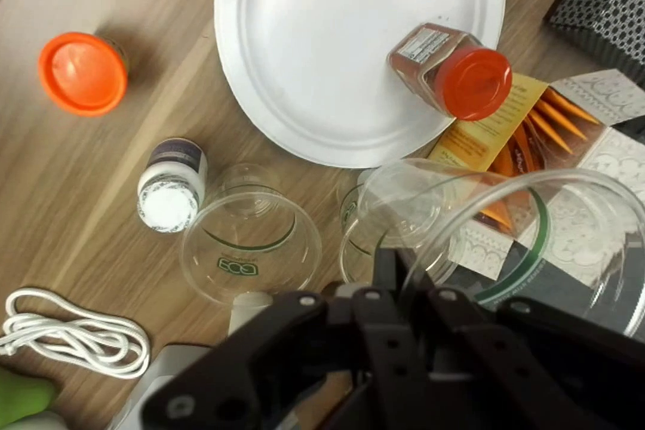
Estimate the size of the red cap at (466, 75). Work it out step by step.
Actual span ≈ 4.5 cm
Edges: (448, 58), (499, 106)
Span in pixels = √((499 - 448)² + (106 - 58)²) = 70 px
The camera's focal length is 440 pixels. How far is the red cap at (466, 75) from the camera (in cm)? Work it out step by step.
Distance = focal length × actual span / span in pixels = 440 × 4.5 / 70 = 28.3 cm
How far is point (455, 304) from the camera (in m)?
0.12
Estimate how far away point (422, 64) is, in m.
0.29
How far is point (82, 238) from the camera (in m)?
0.39
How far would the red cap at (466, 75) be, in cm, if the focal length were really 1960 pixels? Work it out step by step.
Distance = focal length × actual span / span in pixels = 1960 × 4.5 / 70 = 126.0 cm
